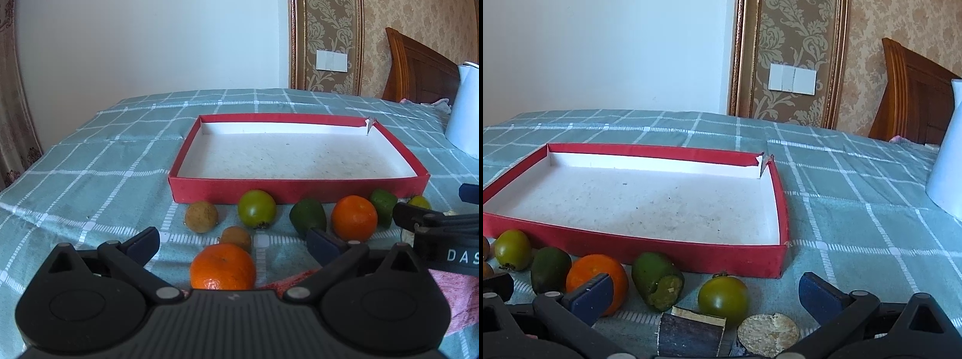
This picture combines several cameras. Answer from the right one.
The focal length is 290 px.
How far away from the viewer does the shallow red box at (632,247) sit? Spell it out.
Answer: twenty-one centimetres
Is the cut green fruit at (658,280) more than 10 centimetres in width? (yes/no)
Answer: no
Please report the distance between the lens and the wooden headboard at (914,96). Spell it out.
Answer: eighty-nine centimetres
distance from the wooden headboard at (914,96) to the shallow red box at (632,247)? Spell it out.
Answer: one hundred twenty-three centimetres
